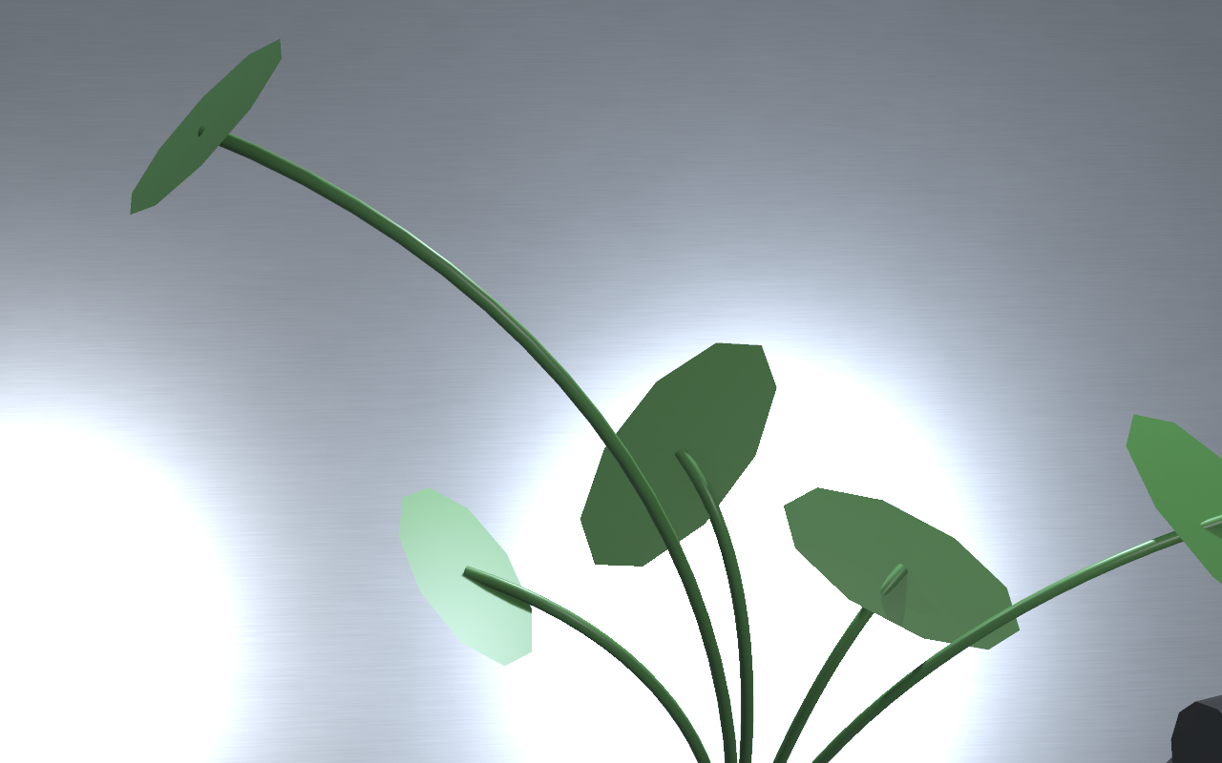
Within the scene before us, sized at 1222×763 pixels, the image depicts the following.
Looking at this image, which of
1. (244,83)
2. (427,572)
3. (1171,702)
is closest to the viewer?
(244,83)

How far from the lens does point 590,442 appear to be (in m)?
0.973

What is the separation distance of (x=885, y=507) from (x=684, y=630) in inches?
11.62

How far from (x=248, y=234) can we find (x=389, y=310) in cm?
8.8

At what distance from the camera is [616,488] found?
0.581 metres

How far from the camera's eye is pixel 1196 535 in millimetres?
609

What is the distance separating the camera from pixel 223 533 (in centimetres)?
92.9

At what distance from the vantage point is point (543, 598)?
598 millimetres

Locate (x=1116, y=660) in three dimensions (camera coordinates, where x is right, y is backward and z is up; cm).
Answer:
(22.9, -91.9, -12.7)

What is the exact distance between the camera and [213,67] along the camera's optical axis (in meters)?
1.108

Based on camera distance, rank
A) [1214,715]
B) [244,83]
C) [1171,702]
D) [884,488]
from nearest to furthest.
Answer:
1. [244,83]
2. [1214,715]
3. [1171,702]
4. [884,488]

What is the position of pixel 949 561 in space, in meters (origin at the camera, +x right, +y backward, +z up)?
(0.106, -0.633, -0.056)

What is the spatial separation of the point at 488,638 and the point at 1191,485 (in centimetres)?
22.2

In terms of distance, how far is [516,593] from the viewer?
0.597 m

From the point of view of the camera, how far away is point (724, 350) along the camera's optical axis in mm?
602

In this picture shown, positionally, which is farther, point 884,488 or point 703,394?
point 884,488

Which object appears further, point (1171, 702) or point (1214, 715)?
point (1171, 702)

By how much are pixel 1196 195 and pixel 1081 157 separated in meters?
0.065

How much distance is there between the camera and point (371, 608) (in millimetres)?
910

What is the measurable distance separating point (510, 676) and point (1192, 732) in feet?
0.954

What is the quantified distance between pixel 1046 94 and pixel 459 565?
2.120ft

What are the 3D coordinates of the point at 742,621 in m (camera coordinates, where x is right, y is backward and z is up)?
(0.039, -0.597, -0.071)

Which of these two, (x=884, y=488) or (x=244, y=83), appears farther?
(x=884, y=488)
